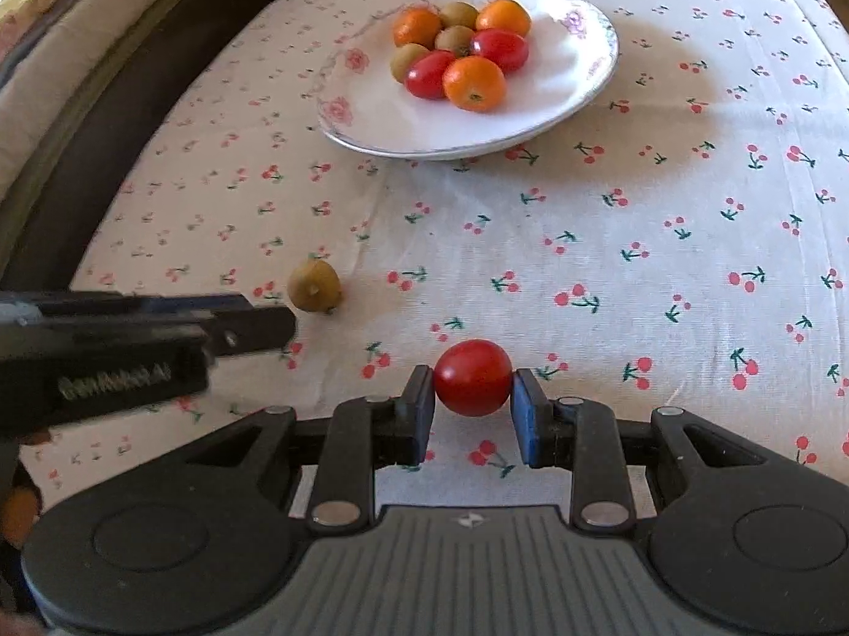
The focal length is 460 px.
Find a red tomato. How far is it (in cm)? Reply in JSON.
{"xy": [473, 373], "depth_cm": 13.5}
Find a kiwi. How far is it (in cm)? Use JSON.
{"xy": [457, 13], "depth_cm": 27.4}
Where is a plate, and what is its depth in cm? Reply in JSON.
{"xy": [368, 113], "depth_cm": 26.7}
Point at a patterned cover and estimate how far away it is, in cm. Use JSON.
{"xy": [719, 243], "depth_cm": 19.1}
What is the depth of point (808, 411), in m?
0.146
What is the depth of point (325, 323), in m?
0.214
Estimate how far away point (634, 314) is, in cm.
18.6
